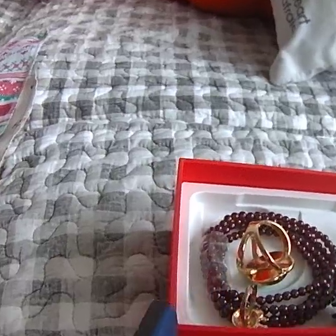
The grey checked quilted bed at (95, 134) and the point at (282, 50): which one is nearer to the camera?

grey checked quilted bed at (95, 134)

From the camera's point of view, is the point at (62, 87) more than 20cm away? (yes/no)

Yes.

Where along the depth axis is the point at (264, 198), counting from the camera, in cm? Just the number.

21.0

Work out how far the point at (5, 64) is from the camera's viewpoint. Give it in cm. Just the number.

41.8

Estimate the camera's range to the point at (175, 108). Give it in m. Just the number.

0.377

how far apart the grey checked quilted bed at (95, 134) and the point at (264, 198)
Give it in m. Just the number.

0.160

